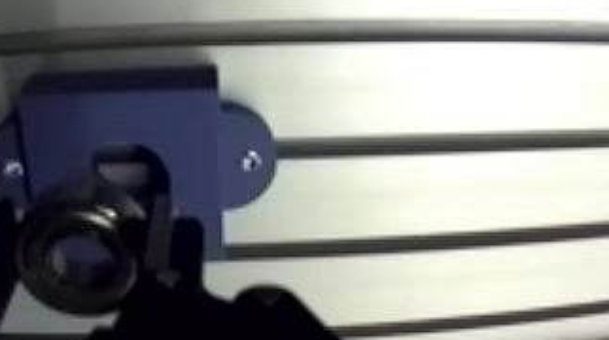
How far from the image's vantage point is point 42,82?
261 millimetres

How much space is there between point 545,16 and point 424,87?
0.198 feet

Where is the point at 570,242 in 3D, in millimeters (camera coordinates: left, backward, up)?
(-132, -342, -36)

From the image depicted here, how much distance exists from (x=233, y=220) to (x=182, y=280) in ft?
0.594

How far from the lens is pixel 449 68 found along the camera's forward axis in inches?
11.52

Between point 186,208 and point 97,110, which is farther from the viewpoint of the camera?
point 186,208

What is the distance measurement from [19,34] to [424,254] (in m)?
0.203

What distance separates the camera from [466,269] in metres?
0.340

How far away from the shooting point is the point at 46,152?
10.27 inches

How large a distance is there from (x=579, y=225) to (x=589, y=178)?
0.030 m

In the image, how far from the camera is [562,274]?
1.151 feet

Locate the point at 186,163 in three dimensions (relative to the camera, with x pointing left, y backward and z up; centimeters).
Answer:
(4.4, -27.0, 0.2)

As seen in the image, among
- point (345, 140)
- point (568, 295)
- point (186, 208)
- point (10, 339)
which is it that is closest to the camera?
point (186, 208)

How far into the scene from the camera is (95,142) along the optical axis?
26.2 centimetres

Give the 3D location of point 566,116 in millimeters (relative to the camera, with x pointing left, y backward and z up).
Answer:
(-118, -309, 23)

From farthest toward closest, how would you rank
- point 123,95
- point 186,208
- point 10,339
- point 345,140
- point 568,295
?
1. point 568,295
2. point 10,339
3. point 345,140
4. point 186,208
5. point 123,95

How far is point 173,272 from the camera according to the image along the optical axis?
0.136 metres

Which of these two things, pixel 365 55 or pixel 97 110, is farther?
pixel 365 55

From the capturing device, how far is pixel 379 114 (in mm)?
297

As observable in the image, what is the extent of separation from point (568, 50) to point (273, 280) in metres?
0.167

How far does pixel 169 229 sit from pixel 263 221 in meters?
0.158

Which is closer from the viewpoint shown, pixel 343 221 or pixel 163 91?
pixel 163 91

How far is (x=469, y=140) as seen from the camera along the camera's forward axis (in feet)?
1.030
